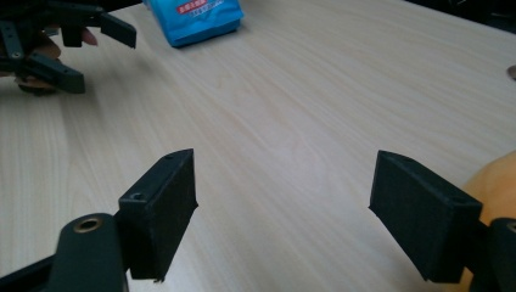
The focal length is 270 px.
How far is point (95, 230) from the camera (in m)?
0.06
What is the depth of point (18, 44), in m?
0.23
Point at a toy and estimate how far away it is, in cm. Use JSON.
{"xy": [495, 183], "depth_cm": 12.6}
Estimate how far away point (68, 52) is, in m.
0.40
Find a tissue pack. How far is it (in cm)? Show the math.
Pixel: (198, 18)
Edge pixels: (160, 24), (240, 24)
Span in pixels = 240 - 160 = 80 px
Physical span ≈ 11.2 cm
Distance = focal length · physical span / span in pixels = 270 · 11.2 / 80 = 37.8 cm
